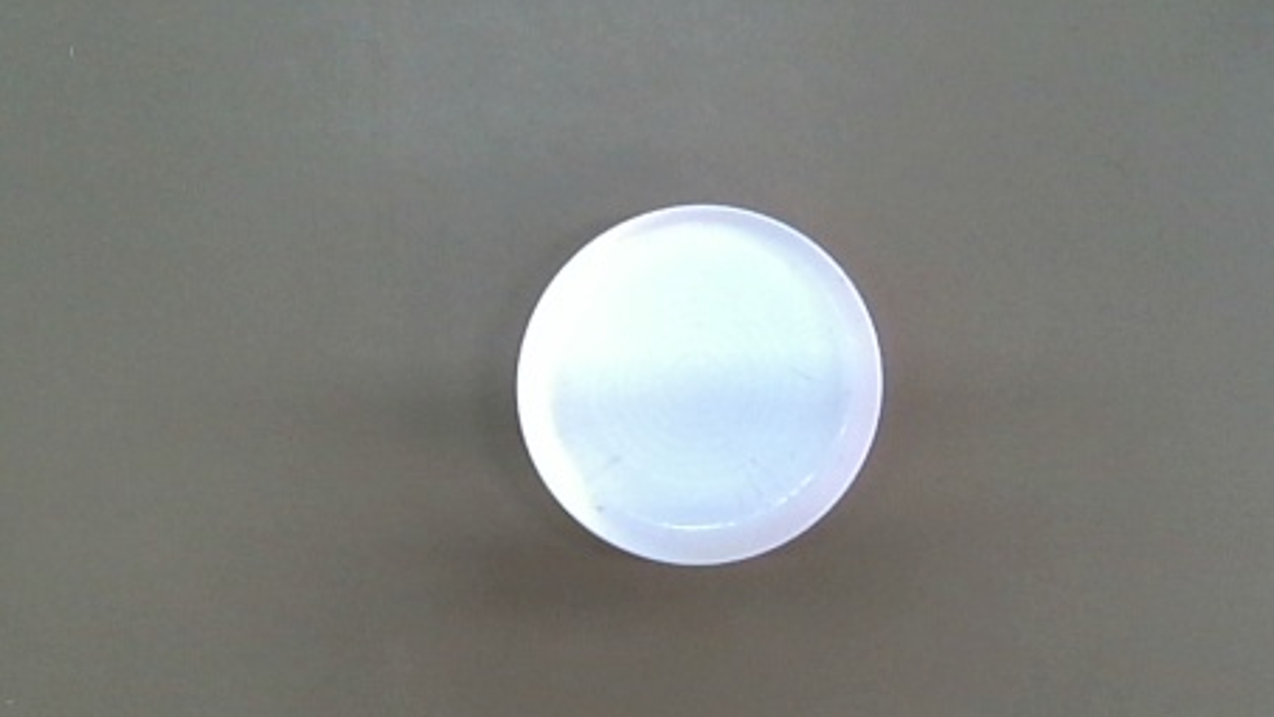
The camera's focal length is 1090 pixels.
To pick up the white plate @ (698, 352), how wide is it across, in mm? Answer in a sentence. To fit around the white plate @ (698, 352), the fingers should spread 185 mm.
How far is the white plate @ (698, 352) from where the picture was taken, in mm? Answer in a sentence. Relative to the camera, the white plate @ (698, 352) sits at a depth of 563 mm.
